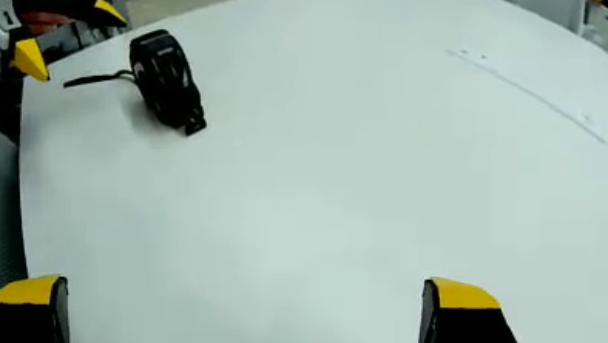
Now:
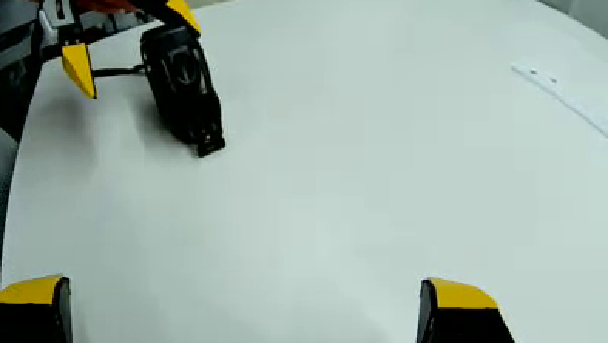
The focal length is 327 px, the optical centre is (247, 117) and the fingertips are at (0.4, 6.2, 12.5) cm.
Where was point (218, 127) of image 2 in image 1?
[200, 112]
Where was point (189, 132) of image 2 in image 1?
[176, 116]
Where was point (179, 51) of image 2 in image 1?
[166, 52]
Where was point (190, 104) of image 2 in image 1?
[175, 95]
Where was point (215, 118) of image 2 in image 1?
[196, 105]
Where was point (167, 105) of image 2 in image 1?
[154, 98]
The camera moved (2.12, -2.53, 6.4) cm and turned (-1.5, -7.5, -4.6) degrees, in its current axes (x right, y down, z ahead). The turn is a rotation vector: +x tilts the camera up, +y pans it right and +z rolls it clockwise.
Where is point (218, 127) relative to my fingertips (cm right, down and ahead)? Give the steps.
In image 1: (200, 112)
Lens distortion: small
With the camera's turn undone = (200, 112) rotated by (1.5, 7.5, 4.6) degrees = (244, 102)
Parallax in x = 244 − 218 = 26 px
Pixels from centre = 244 − 247 = -3 px
Depth = (focal length × move right − pixels from centre × move ahead) ÷ parallax = (327 × 2.12 − (-3) × 6.4) ÷ 26 = (693.24 − (-19.2)) ÷ 26 = 712.44 ÷ 26 = 27.4 cm
Right of the camera = (x − centre x) × depth ÷ focal length = (218 − 247) × 27.4 ÷ 327 = -2.4 cm
Down from the camera = (y − centre y) × depth ÷ focal length = (127 − 117) × 27.4 ÷ 327 = 0.8 cm
From the fingertips = (right, down, depth) − fingertips = (-2.4, 0.8, 27.4) − (0.4, 6.2, 12.5) = (-2.8, -5.4, 14.9) cm
Between the fingers? no
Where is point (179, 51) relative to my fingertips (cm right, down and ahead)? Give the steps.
In image 1: (166, 52)
Lens distortion: small
With the camera's turn undone = (166, 52) rotated by (1.5, 7.5, 4.6) degrees = (216, 40)
Parallax in x = 216 − 179 = 37 px
Pixels from centre = 216 − 247 = -31 px
Depth = (focal length × move right − pixels from centre × move ahead) ÷ parallax = (327 × 2.12 − (-31) × 6.4) ÷ 37 = (693.24 − (-198.4)) ÷ 37 = 891.64 ÷ 37 = 24.1 cm
Right of the camera ≈ -5.2 cm
Down from the camera ≈ -5.0 cm
From the fingertips = (right, down, depth) − fingertips = (-5.2, -5.0, 24.1) − (0.4, 6.2, 12.5) = (-5.6, -11.2, 11.6) cm
Between the fingers? no
